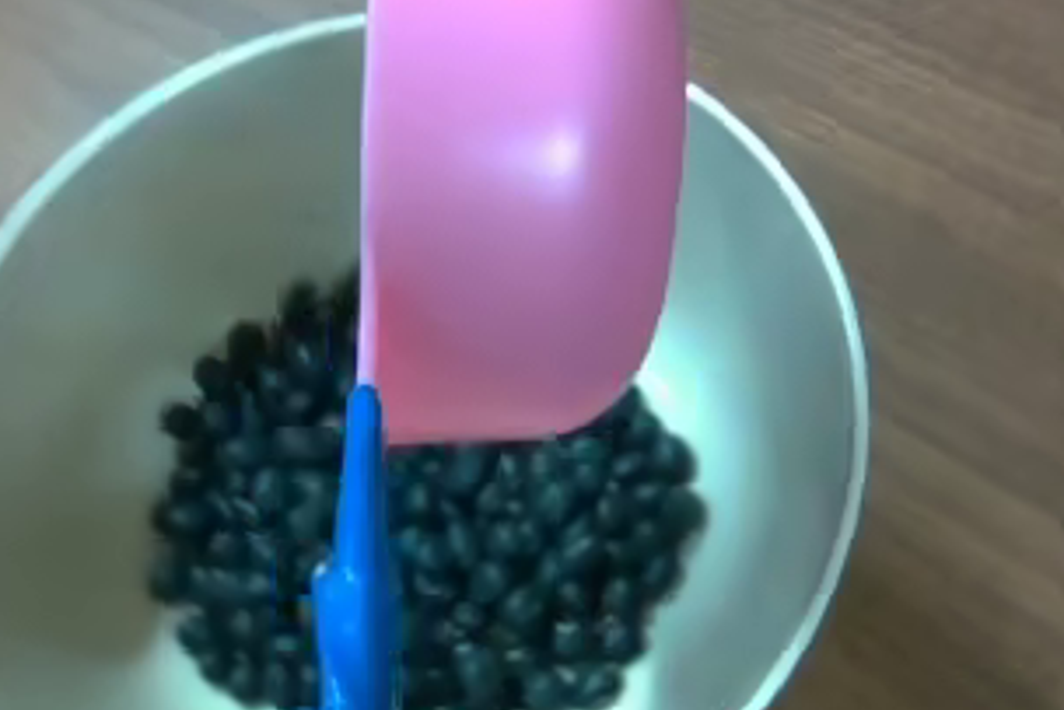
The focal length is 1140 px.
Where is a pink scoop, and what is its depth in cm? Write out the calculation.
Pixel: (523, 12)
Opposite edges: (365, 155), (680, 155)
Size in the image = 680 - 365 = 315 px
True size ≈ 3.4 cm
Distance from the camera = focal length * true size / size in the image = 1140 * 3.4 / 315 = 12.3 cm
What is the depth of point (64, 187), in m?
0.227
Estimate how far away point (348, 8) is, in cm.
36.1
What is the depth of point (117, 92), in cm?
37.4
